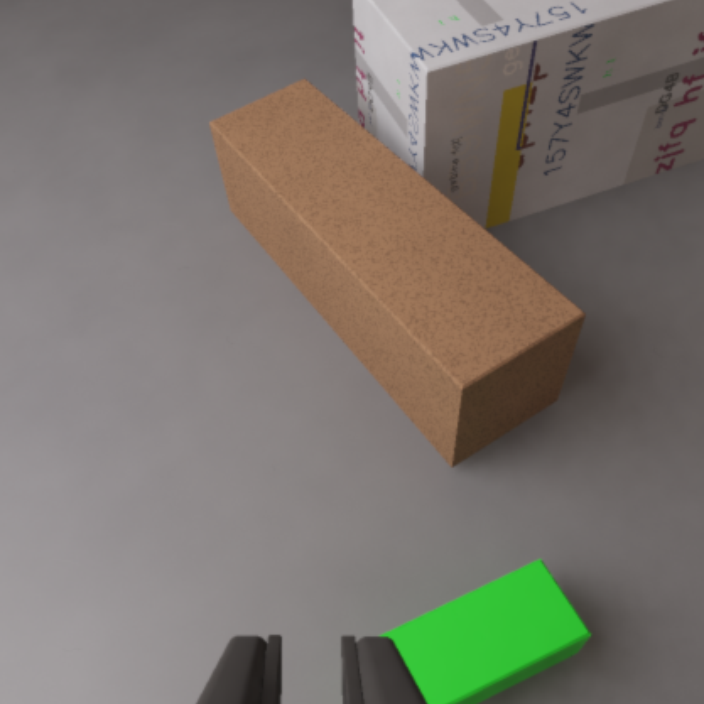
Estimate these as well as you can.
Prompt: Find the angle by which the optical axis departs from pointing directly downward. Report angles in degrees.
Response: 36°

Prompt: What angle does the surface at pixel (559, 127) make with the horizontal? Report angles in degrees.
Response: 90°

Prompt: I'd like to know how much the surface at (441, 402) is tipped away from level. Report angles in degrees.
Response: 90°

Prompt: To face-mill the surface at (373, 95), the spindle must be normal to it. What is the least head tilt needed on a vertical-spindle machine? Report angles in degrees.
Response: 90°

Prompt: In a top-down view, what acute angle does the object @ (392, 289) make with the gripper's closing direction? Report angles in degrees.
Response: 58°

